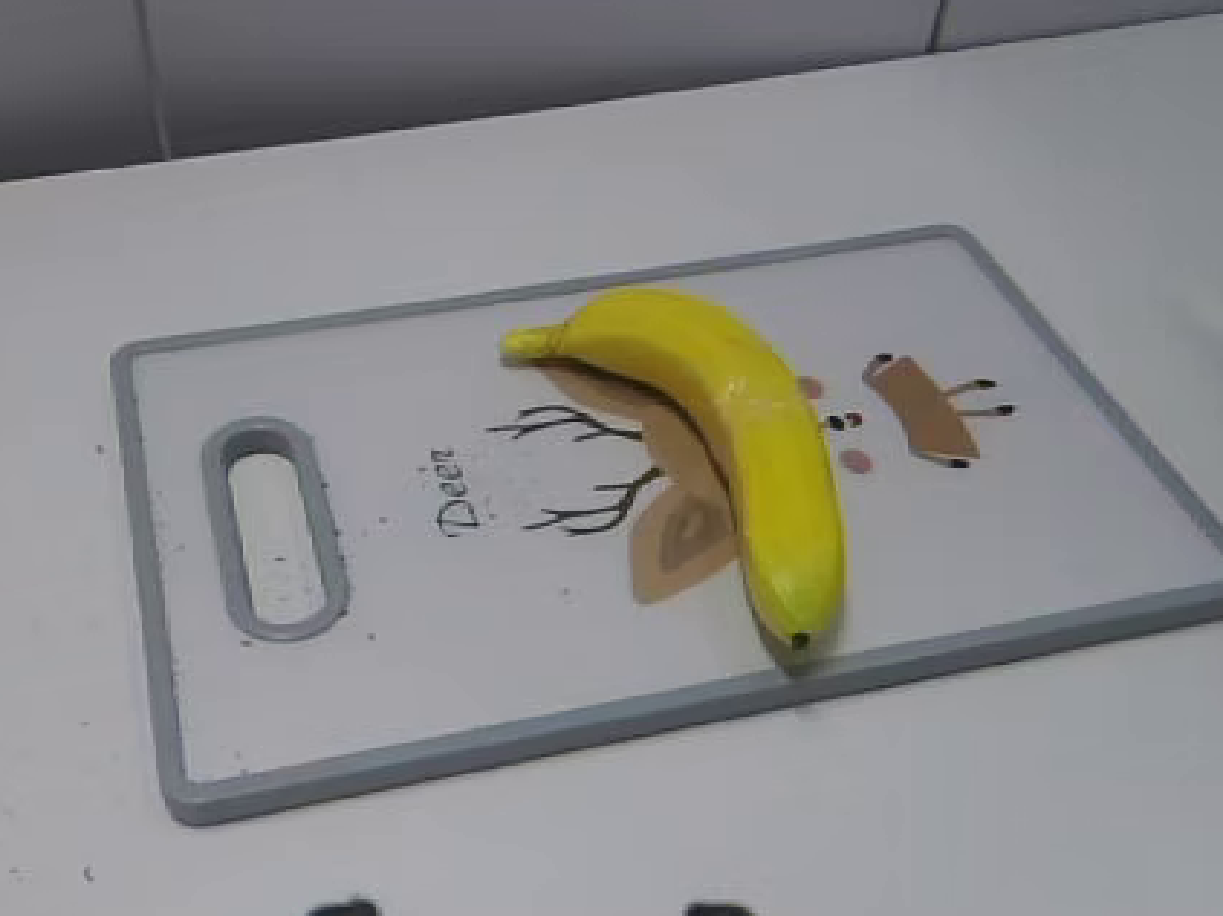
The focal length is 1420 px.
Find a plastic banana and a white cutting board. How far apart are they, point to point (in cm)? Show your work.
Plastic banana: pixel (683, 345), depth ≈ 49.4 cm
White cutting board: pixel (490, 640), depth ≈ 44.4 cm
Gap in the image plane ≈ 12.2 cm
Depth gap = 49.4 - 44.4 = 5.0 cm
Total distance = sqrt(gap in the image plane^2 + depth gap^2) = sqrt(12.2^2 + 5.0^2) = 13.2 cm
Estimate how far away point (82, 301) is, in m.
0.563
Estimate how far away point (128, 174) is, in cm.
62.3
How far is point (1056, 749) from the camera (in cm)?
42.7
